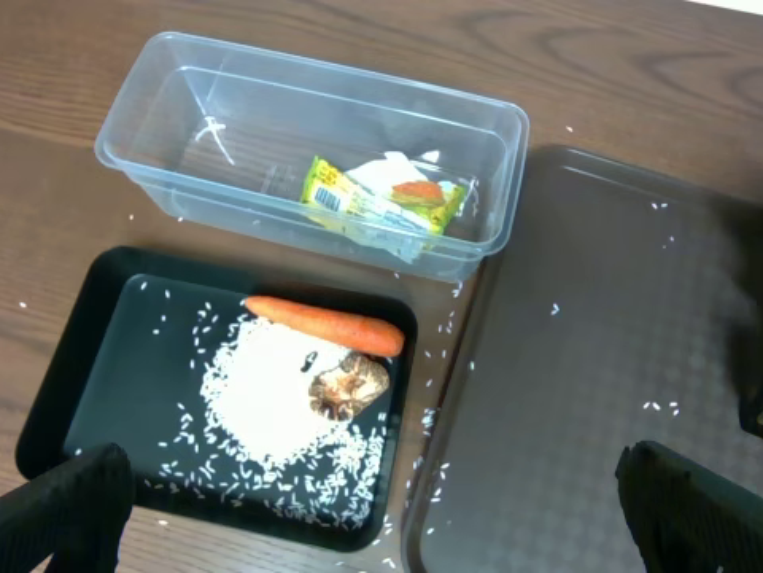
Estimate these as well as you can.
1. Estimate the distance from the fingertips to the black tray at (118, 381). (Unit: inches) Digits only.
15.4
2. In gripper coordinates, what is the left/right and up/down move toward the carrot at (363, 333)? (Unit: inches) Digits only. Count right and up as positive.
[-0.5, -5.6]
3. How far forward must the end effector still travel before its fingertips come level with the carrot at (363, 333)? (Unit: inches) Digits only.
11.1
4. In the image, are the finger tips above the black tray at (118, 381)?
no
